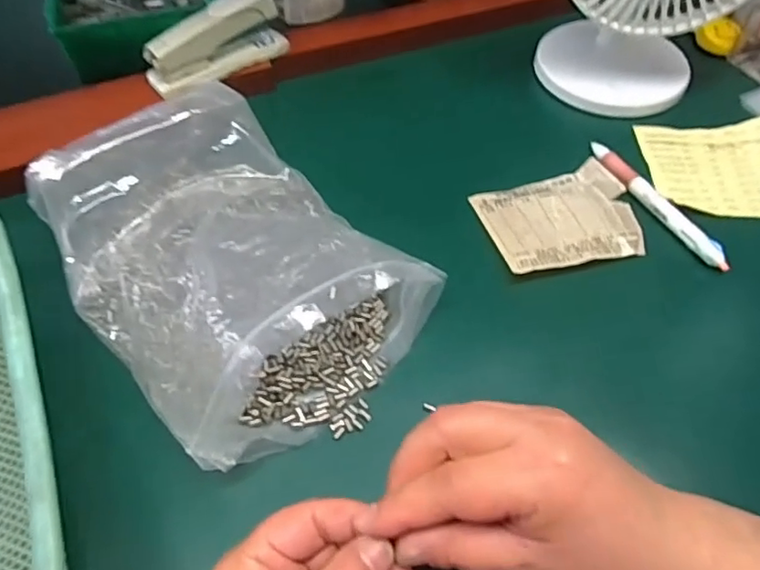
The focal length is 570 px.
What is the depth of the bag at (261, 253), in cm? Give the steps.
Edge pixels: (119, 120), (363, 429)
True span across the line of sight ≈ 24.5 cm
Span in the image = √((363 - 119)² + (429 - 120)²) = 394 px
Depth = focal length · true span / span in the image = 570 · 24.5 / 394 = 35.4 cm
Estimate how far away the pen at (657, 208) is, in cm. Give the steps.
Edge pixels: (591, 147), (729, 268)
True span across the line of sight ≈ 13.9 cm
Span in the image = √((729 - 591)² + (268 - 147)²) = 184 px
Depth = focal length · true span / span in the image = 570 · 13.9 / 184 = 43.1 cm
